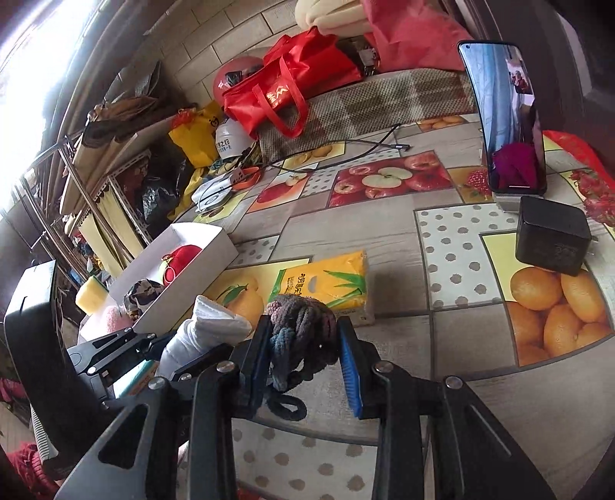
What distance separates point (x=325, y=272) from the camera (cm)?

16.5 cm

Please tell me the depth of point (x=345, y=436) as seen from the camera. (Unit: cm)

10.2 cm

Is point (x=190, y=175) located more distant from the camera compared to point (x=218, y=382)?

Yes

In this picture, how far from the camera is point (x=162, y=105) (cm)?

77.0 cm

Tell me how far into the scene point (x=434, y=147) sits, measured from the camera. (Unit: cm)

29.9 cm

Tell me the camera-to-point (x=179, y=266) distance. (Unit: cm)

24.8 cm

